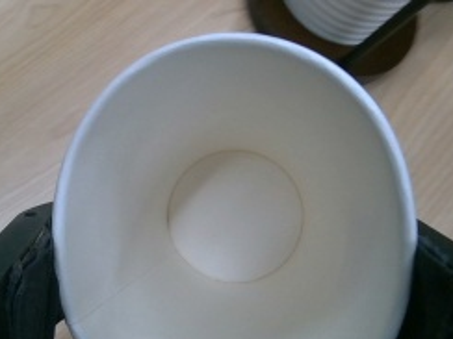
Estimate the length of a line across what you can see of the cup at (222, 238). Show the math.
True span ≈ 7.4 cm
Opposite edges: (54, 238), (414, 238)
Apparent span = 414 - 54 = 360 px
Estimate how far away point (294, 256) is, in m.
0.132
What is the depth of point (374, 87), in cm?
24.0
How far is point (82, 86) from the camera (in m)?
0.208
